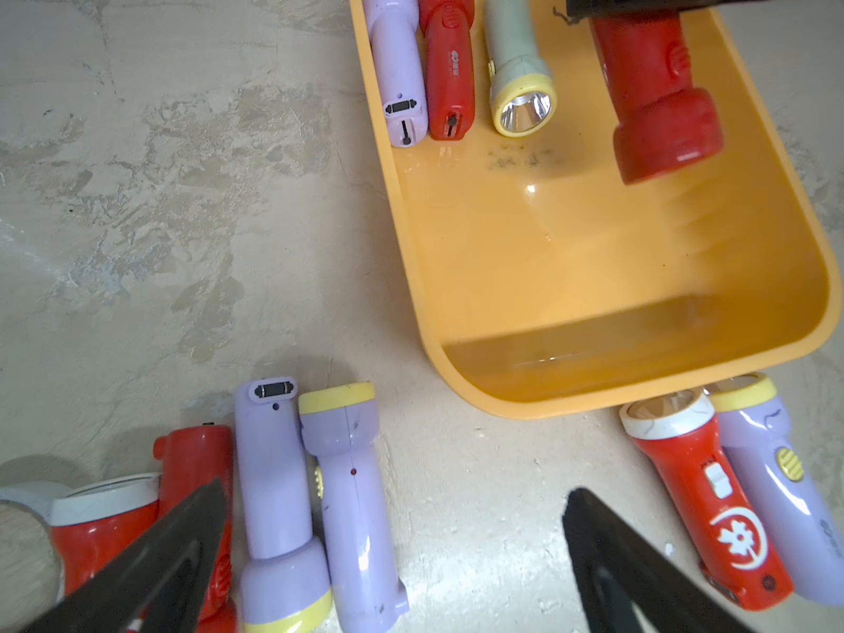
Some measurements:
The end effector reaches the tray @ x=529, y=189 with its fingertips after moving ten centimetres right, four centimetres up and twenty-three centimetres forward.
